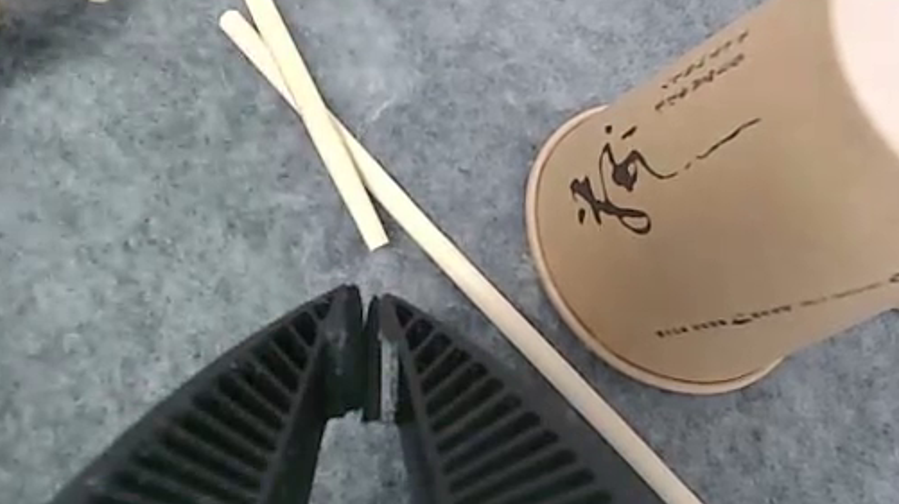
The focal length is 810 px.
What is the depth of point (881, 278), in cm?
12.4
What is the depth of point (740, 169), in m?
0.129
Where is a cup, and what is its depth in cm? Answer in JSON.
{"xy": [772, 196], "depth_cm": 12.6}
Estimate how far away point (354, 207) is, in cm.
17.3
